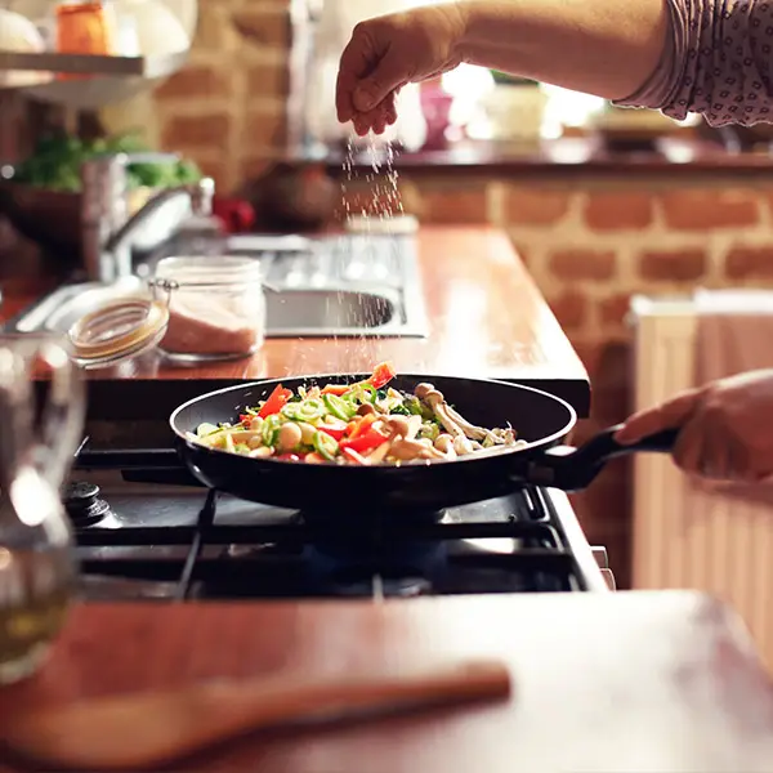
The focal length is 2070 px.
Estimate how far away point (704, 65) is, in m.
1.80
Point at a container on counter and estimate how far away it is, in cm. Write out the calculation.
Location: (179, 316)
Opposite edges: (71, 344), (262, 293)
Apparent size = sqrt((262 - 71)^2 + (344 - 293)^2) = 198 px
True size ≈ 17.8 cm
Distance = focal length * true size / apparent size = 2070 * 17.8 / 198 = 186.1 cm
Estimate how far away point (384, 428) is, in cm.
149.1
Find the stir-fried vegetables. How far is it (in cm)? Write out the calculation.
Location: (353, 427)
Opposite edges: (188, 434), (508, 427)
Apparent size = sqrt((508 - 188)^2 + (434 - 427)^2) = 320 px
True size ≈ 23.3 cm
Distance = focal length * true size / apparent size = 2070 * 23.3 / 320 = 150.7 cm
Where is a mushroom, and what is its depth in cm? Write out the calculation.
Location: (459, 420)
Opposite edges: (414, 391), (509, 443)
Apparent size = sqrt((509 - 414)^2 + (443 - 391)^2) = 108 px
True size ≈ 8.2 cm
Distance = focal length * true size / apparent size = 2070 * 8.2 / 108 = 157.2 cm
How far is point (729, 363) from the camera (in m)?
2.68
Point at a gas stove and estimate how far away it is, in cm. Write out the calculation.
Location: (309, 554)
Opposite edges: (74, 527), (603, 562)
Apparent size = sqrt((603 - 74)^2 + (562 - 527)^2) = 530 px
True size ≈ 36.3 cm
Distance = focal length * true size / apparent size = 2070 * 36.3 / 530 = 141.8 cm
